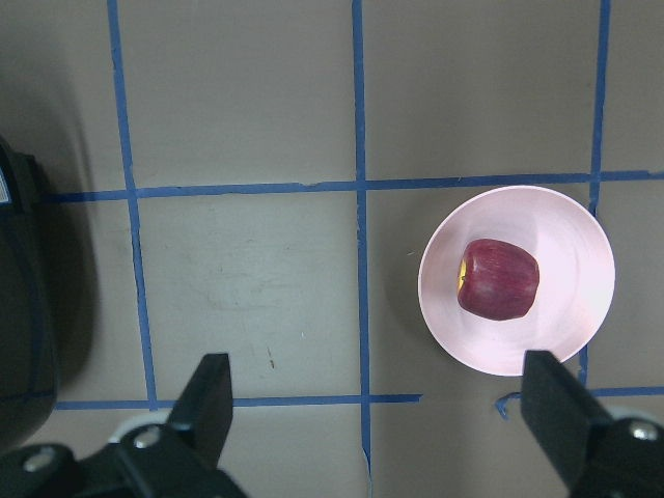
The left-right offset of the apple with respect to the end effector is 12.6 centimetres right.
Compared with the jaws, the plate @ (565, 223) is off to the right.
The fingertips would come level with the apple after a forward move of 27.8 centimetres.
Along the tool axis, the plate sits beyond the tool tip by 34.5 centimetres.
